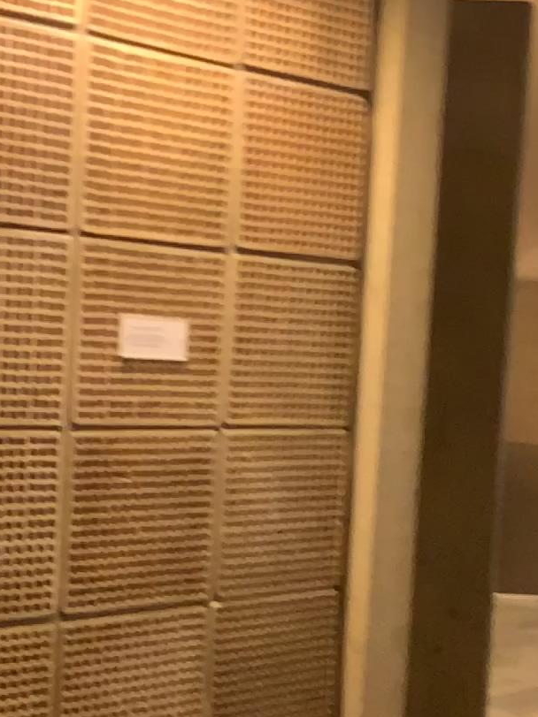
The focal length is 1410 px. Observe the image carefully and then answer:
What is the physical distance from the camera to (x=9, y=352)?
70.4 inches

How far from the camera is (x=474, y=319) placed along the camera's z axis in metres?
3.38

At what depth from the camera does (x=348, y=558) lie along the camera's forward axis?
2.17 metres

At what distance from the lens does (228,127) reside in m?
1.99

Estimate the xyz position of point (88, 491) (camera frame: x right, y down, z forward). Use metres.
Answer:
(-0.24, 0.18, 1.87)

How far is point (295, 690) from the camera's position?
2129 mm

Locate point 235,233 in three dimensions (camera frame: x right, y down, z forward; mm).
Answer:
(-47, -175, 2007)

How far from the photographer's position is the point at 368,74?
2157mm

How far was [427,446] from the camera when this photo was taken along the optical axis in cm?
324

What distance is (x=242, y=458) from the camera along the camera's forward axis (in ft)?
6.69

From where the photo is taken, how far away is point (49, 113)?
71.3 inches
